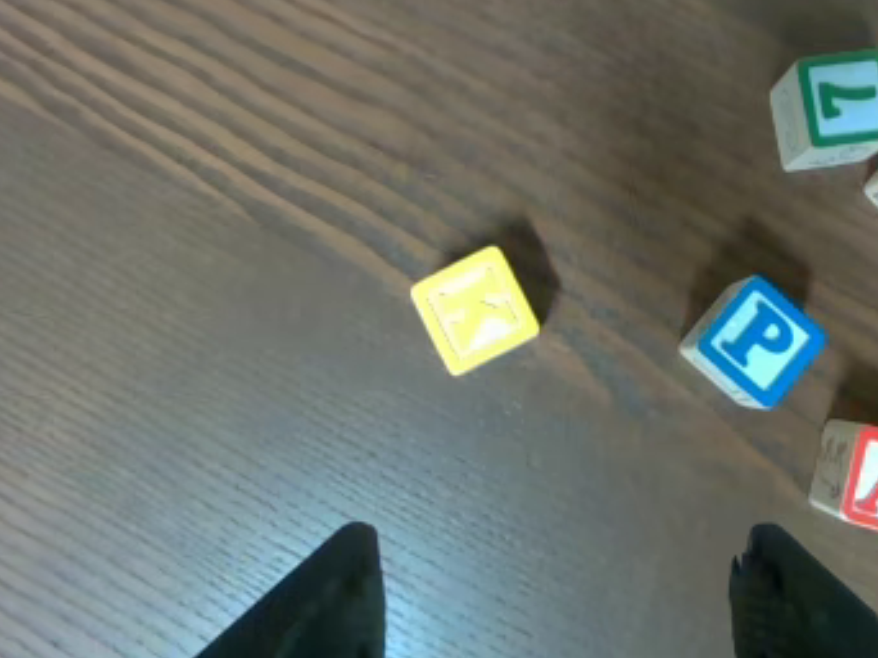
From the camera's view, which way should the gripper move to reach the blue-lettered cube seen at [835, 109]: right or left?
right

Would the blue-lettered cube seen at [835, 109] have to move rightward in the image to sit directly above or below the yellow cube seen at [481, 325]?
no

